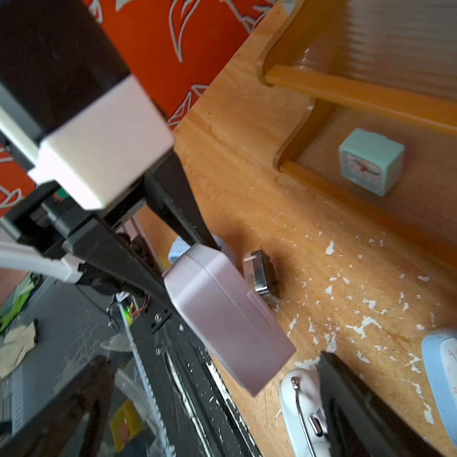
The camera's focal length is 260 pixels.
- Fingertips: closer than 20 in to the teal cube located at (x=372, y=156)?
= yep
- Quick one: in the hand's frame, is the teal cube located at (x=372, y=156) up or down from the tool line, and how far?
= up: 0.9 in
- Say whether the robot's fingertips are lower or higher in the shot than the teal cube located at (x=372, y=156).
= lower
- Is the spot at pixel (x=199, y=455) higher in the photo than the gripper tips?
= nope
